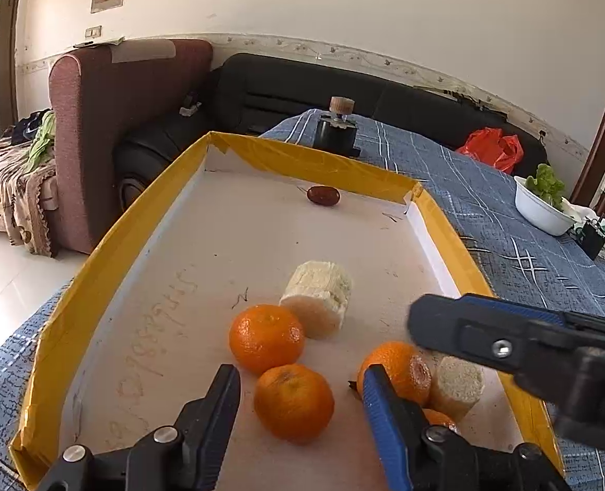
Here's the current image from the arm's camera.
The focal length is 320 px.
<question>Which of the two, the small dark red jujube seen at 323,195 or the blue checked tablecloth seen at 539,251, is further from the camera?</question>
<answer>blue checked tablecloth</answer>
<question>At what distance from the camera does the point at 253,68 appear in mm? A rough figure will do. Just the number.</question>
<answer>1457</answer>
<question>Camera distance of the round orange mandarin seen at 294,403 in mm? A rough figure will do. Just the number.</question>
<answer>102</answer>
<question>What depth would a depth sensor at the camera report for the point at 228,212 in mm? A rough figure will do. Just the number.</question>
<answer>260</answer>
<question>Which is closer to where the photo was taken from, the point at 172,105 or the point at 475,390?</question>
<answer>point at 475,390</answer>
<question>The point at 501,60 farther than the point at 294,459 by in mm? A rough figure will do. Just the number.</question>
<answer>1200</answer>
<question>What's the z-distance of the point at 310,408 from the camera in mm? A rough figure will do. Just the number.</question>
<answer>104</answer>
